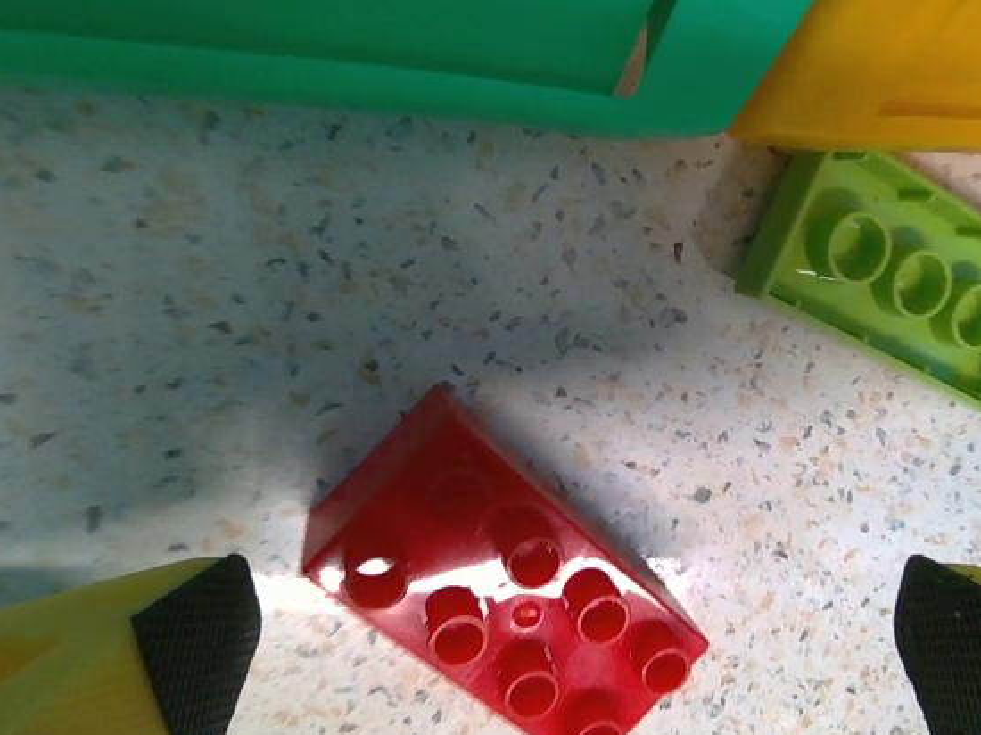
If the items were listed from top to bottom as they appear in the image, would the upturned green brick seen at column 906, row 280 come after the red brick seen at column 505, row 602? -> no
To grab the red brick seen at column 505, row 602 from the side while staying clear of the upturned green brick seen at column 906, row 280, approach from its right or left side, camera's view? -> left
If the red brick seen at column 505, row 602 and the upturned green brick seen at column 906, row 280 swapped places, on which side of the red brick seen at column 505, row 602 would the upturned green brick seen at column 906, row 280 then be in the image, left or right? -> left
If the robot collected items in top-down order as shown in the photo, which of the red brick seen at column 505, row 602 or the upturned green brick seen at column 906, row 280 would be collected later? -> the red brick
